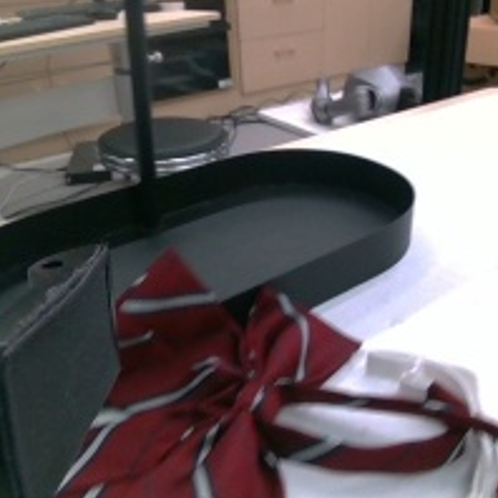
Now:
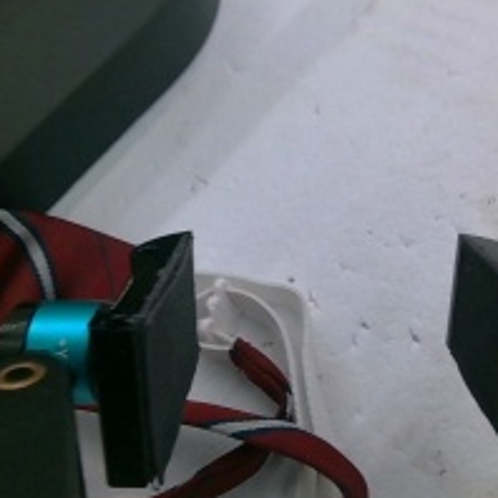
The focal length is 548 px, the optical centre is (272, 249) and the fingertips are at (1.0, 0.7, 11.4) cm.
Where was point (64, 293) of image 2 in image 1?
[311, 353]
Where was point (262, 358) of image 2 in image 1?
[451, 390]
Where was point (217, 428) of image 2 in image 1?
[426, 408]
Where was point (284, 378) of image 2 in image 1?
[467, 401]
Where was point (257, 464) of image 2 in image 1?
[450, 449]
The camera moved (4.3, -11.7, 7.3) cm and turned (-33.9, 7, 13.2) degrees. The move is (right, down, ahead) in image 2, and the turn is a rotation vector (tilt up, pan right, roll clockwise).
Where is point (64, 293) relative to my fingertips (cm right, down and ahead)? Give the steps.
Same point in image 1: (311, 353)
Lens distortion: small
Corrected for the turn = (311, 353) rotated by (33.9, -7, -13.2) degrees = (227, 13)
Disparity in y = 13 - 293 = -280 px
Pixels from centre = 13 - 249 = -236 px
Depth = (focal length · move down - pixels from centre · move ahead) / disparity = (548 · (-11.7) - (-236) · 7.3) / (-280) = (-6411.6 - (-1722.8)) / (-280) = -4688.8 / (-280) = 16.7 cm
Right of the camera = (x - centre x) · depth / focal length = (64 - 272) · 16.7 / 548 = -6.3 cm
Down from the camera = (y - centre y) · depth / focal length = (293 - 249) · 16.7 / 548 = 1.3 cm
Offset = (right, down, depth) - fingertips = (-6.3, 1.3, 16.7) - (1.0, 0.7, 11.4) = (-7.3, 0.6, 5.3) cm
Is that point where the fingertips would close? no
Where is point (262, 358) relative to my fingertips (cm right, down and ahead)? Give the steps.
Same point in image 1: (451, 390)
Lens distortion: small
Corrected for the turn = (451, 390) rotated by (33.9, -7, -13.2) degrees = (374, 20)
Disparity in y = 20 - 358 = -338 px
Pixels from centre = 20 - 249 = -229 px
Depth = (focal length · move down - pixels from centre · move ahead) / disparity = (548 · (-11.7) - (-229) · 7.3) / (-338) = (-6411.6 - (-1671.7)) / (-338) = -4739.9 / (-338) = 14.0 cm
Right of the camera = (x - centre x) · depth / focal length = (262 - 272) · 14.0 / 548 = -0.3 cm
Down from the camera = (y - centre y) · depth / focal length = (358 - 249) · 14.0 / 548 = 2.8 cm
Offset = (right, down, depth) - fingertips = (-0.3, 2.8, 14.0) - (1.0, 0.7, 11.4) = (-1.3, 2.1, 2.6) cm
Is that point where the fingertips would close? no
